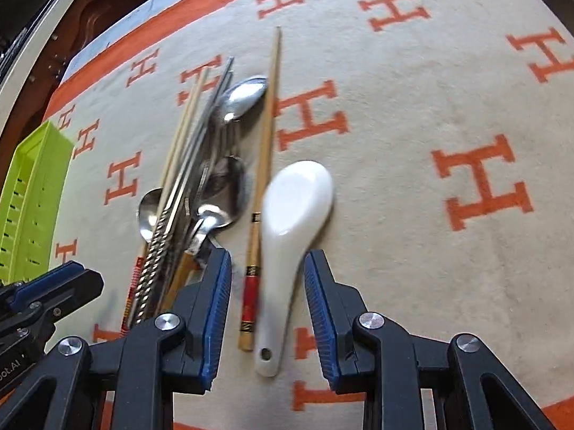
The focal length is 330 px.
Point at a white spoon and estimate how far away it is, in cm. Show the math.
Position in the image: (299, 196)
Edge pixels: (255, 333), (310, 161)
Apparent span = √((310 - 255)² + (333 - 161)²) = 181 px
Actual span ≈ 10.0 cm
Depth = focal length × actual span / apparent span = 330 × 10.0 / 181 = 18.2 cm
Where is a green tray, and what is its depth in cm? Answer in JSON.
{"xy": [25, 220], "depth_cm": 27.1}
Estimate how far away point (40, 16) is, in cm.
58.8
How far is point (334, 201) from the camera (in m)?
0.17
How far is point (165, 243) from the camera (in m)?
0.20
